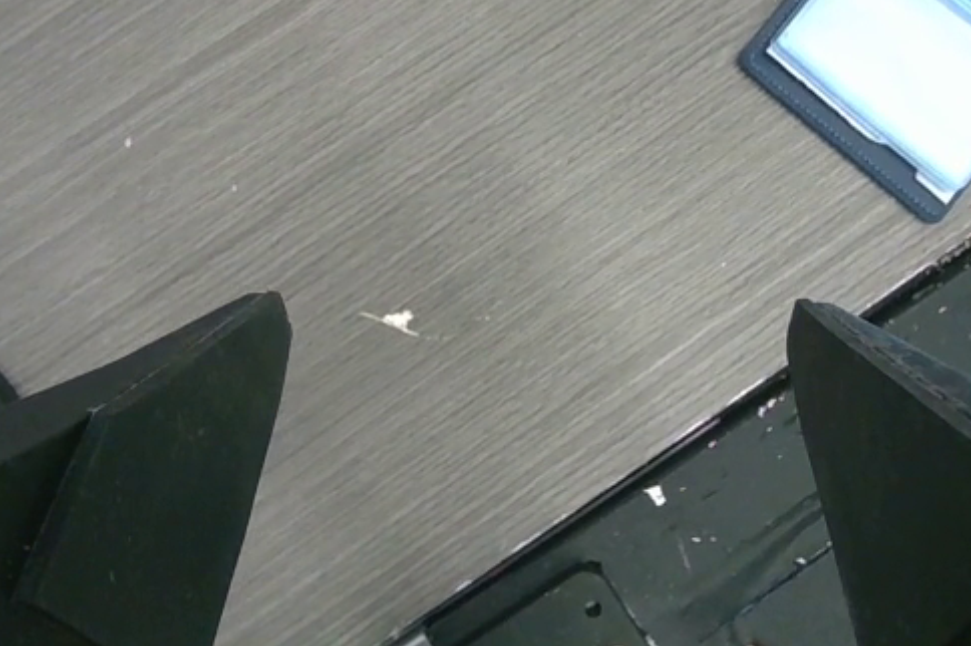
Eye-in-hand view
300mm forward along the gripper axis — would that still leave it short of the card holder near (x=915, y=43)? No
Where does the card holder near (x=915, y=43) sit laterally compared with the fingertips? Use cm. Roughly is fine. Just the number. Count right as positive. +15
